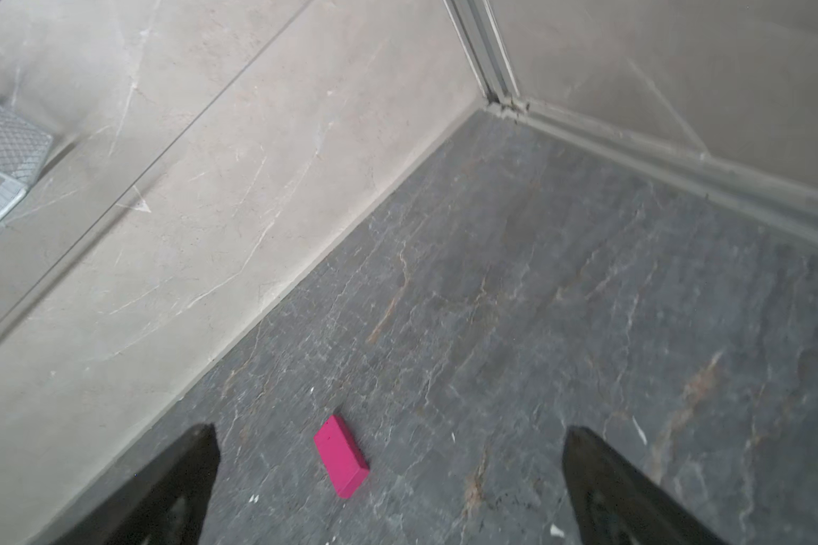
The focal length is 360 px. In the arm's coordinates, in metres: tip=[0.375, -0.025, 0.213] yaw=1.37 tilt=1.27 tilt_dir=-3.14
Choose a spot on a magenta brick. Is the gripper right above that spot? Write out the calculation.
Magenta brick: pixel (342, 455)
Spot straight below the gripper: (571, 529)
Offset right in the image ≈ -0.175 m
Offset up in the image ≈ 0.055 m
Image right, in the arm's axes = (cos(yaw), sin(yaw)) = (cos(1.37), sin(1.37)) = (0.199, 0.980)
Image up, in the arm's axes = (-sin(yaw), cos(yaw)) = (-0.980, 0.199)
Move = offset right × image right + offset up × image up = -0.175 × (0.199, 0.980) + 0.055 × (-0.980, 0.199) = (-0.089, -0.161) m
New position = tip + move = (0.375, -0.025) + (-0.089, -0.161) = (0.286, -0.186) m
Distance to move = √((-0.089)² + (-0.161)²) = 0.184 m
Lined up (within 0.02 m)? 0.184 ≥ 0.02, so no
